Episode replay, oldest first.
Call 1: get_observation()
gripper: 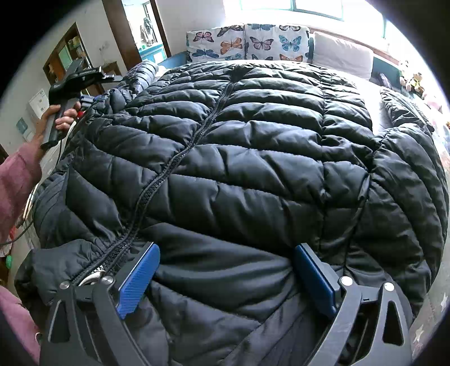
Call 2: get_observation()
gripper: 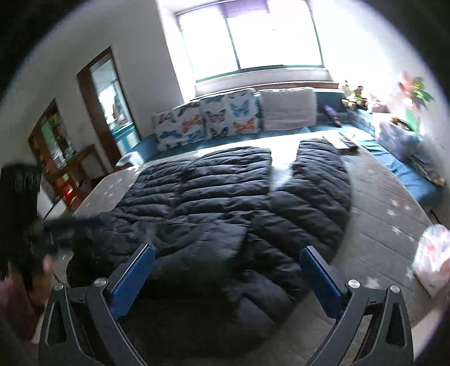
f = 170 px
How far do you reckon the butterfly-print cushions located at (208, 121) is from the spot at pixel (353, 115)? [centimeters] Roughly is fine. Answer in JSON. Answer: {"result_cm": 164}
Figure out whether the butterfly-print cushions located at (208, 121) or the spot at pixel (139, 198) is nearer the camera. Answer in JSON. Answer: {"result": "spot at pixel (139, 198)"}
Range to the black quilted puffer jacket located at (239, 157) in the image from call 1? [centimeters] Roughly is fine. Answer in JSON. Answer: {"result_cm": 14}
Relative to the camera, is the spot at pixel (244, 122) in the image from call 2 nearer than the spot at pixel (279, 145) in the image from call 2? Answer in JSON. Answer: {"result": false}
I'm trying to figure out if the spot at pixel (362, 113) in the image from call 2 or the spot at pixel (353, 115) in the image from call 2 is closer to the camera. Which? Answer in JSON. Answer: {"result": "spot at pixel (362, 113) in the image from call 2"}
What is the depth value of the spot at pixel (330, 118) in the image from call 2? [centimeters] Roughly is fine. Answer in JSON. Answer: {"result_cm": 152}
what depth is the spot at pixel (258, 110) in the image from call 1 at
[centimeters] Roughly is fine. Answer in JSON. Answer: {"result_cm": 17}
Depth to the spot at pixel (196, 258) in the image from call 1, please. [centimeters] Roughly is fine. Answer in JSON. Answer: {"result_cm": 11}
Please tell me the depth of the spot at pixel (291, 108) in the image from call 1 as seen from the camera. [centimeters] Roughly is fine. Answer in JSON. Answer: {"result_cm": 16}
